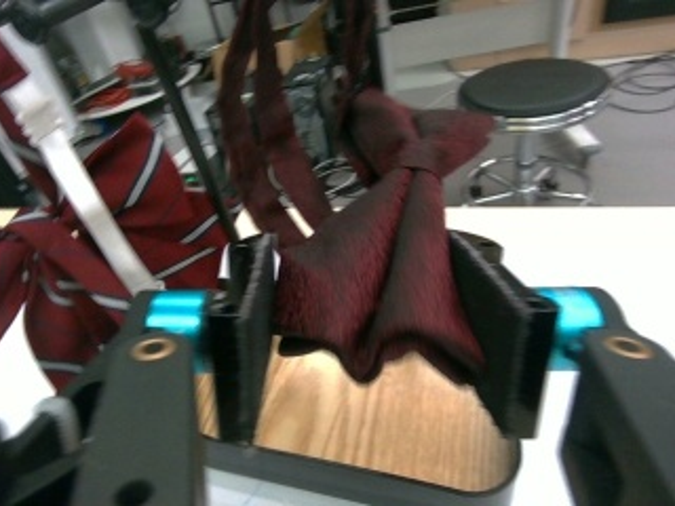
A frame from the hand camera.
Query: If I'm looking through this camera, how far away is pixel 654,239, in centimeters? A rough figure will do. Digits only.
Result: 30
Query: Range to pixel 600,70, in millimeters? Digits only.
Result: 1012
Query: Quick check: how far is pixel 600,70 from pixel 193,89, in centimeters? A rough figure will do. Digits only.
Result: 230
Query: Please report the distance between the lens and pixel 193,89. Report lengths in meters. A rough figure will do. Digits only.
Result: 2.71
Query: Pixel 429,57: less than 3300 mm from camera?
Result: Yes
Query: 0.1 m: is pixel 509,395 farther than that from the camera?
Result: No
